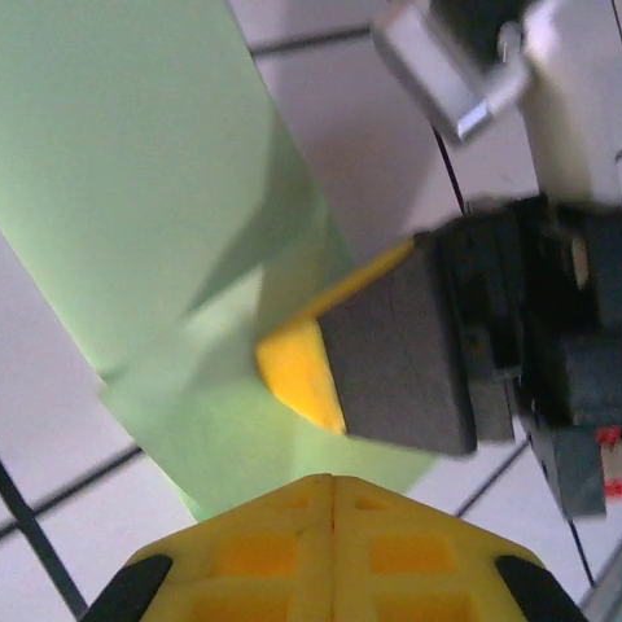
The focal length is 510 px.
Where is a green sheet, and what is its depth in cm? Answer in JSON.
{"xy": [114, 130], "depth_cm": 14.9}
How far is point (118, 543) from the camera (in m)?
0.144
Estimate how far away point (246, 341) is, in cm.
16.9
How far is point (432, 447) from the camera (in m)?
0.138
